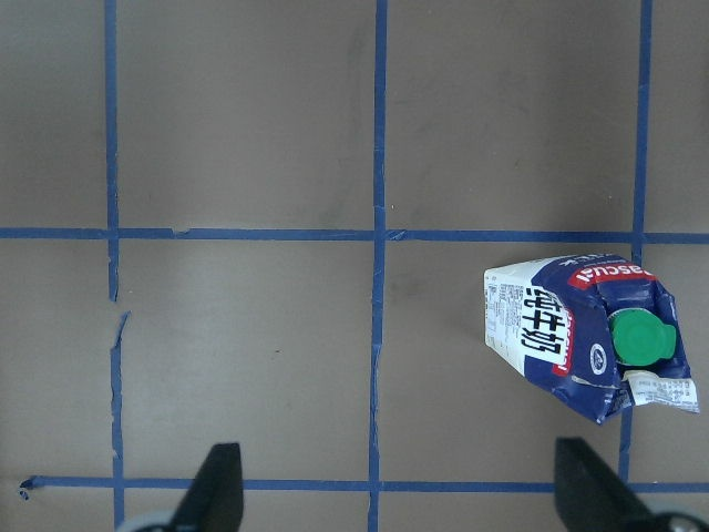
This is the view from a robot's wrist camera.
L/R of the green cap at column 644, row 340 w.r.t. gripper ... right
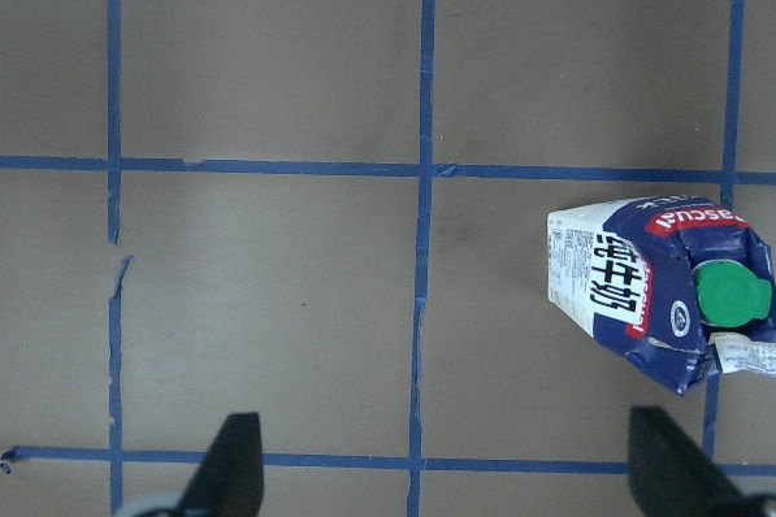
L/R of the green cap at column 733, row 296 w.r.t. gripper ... right
